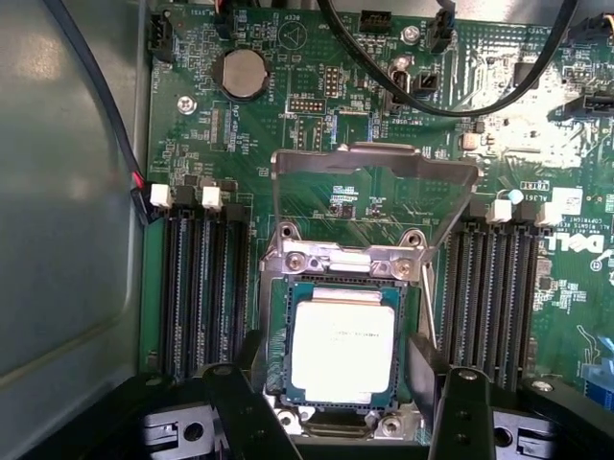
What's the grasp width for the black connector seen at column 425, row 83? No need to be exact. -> 11 mm
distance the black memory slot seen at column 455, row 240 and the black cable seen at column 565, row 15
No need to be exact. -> 98 mm
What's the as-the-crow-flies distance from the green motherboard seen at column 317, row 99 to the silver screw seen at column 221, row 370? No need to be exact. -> 119 mm
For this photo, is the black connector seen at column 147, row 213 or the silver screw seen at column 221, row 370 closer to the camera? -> the silver screw
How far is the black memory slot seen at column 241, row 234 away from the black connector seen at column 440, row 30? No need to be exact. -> 116 mm
